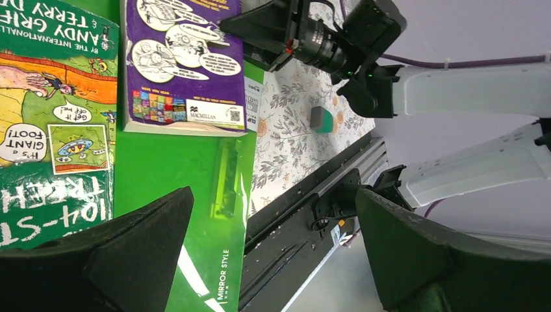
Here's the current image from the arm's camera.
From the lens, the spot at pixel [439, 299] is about 7 centimeters away.
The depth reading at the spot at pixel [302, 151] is 51 centimeters.
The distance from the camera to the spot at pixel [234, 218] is 33 centimeters.
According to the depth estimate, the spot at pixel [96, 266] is 7 centimeters from the camera.
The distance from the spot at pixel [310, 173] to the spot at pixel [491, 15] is 51 centimeters.
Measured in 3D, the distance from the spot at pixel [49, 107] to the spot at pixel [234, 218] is 21 centimeters.
